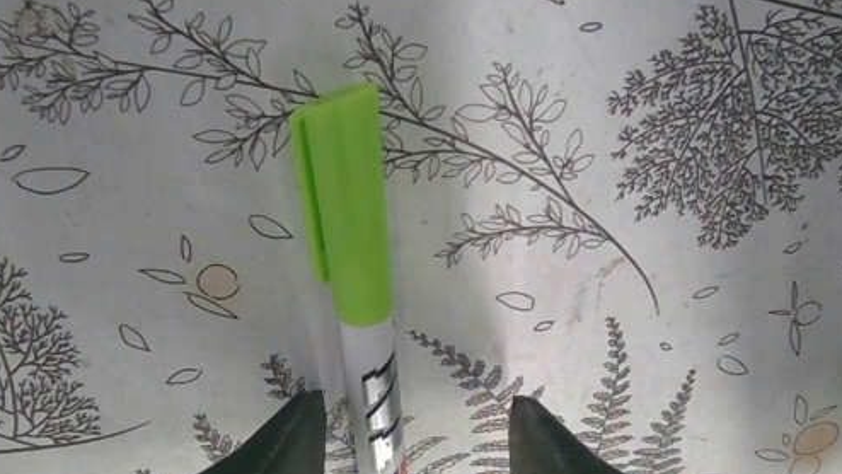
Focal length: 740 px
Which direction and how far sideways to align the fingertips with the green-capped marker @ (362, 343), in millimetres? left 11
